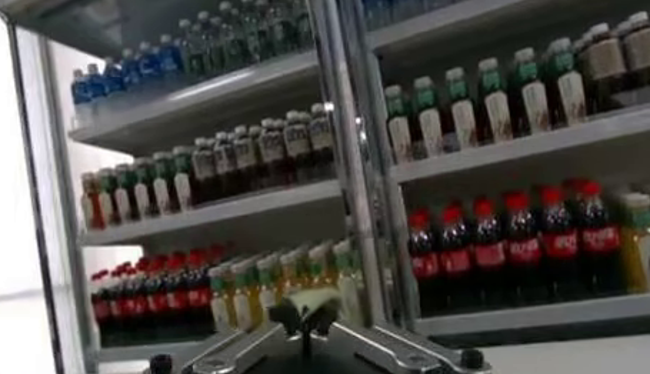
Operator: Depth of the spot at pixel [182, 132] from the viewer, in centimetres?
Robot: 164.5 centimetres
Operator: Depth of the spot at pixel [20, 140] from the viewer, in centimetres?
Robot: 234.1 centimetres
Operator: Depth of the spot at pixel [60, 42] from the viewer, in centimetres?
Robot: 155.1 centimetres
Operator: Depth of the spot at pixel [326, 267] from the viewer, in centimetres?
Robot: 118.2 centimetres
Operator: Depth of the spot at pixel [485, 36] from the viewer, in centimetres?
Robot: 128.3 centimetres
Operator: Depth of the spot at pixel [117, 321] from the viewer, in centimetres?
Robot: 134.9 centimetres
